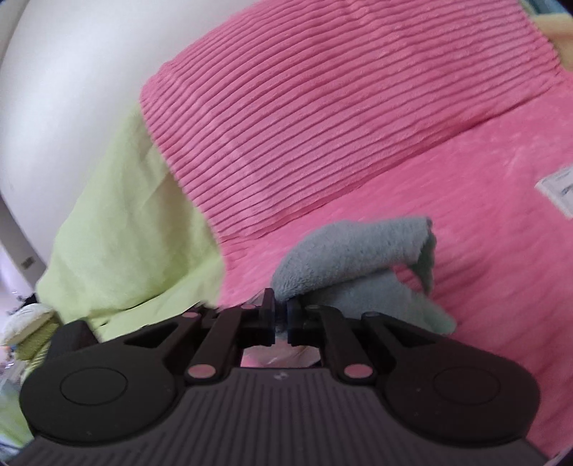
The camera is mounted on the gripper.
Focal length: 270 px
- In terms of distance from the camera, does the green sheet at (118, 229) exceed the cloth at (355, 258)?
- Yes
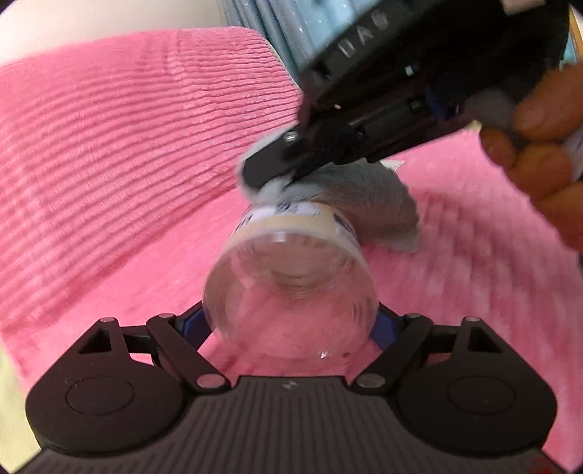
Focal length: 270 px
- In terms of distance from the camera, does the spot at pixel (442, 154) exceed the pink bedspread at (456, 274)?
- Yes
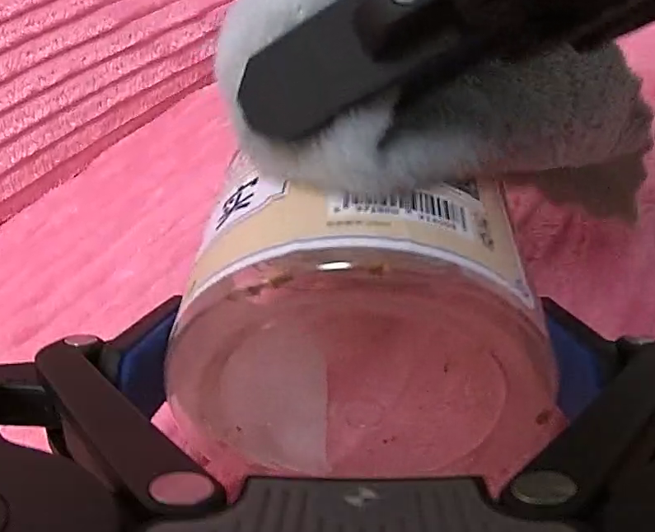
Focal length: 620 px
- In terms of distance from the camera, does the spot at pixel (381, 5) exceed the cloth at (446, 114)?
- No
